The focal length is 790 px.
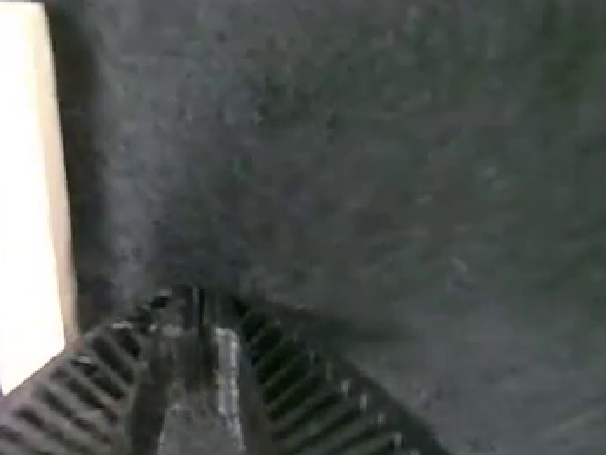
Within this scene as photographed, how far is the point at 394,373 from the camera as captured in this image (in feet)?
0.459

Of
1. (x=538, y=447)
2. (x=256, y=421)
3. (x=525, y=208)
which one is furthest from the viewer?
(x=538, y=447)

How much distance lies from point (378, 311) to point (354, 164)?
0.089 feet

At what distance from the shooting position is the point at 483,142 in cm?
11.9

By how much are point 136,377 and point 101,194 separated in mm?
31

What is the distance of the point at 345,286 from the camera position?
130 millimetres

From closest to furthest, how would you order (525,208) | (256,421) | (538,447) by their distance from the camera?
(256,421) → (525,208) → (538,447)

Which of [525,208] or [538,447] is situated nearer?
[525,208]

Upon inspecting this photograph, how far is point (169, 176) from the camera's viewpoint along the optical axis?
120mm

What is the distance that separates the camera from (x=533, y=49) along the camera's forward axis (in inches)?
4.41

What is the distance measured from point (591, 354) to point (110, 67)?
92mm

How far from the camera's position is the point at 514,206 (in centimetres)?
12.4

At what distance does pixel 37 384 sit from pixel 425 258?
62 mm

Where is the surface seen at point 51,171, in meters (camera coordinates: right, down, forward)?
(-0.037, -0.008, 0.113)

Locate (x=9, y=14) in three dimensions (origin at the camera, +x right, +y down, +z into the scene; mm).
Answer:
(-38, -28, 101)

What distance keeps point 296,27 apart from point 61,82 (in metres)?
0.035

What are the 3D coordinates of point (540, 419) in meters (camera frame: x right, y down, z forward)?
(0.042, 0.034, 0.145)

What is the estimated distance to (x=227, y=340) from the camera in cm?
11.7

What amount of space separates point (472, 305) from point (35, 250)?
2.77 inches

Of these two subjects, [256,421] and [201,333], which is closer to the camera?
[256,421]

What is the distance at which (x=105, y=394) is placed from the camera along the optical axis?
4.00 inches

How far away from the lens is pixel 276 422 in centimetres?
10.1
